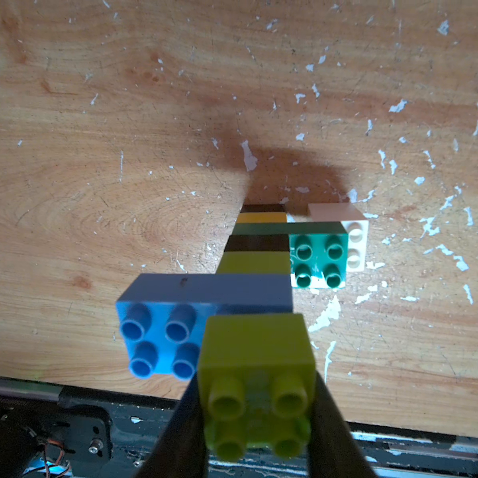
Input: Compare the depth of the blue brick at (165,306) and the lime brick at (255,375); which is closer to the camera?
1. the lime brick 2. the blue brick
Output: 1. the lime brick
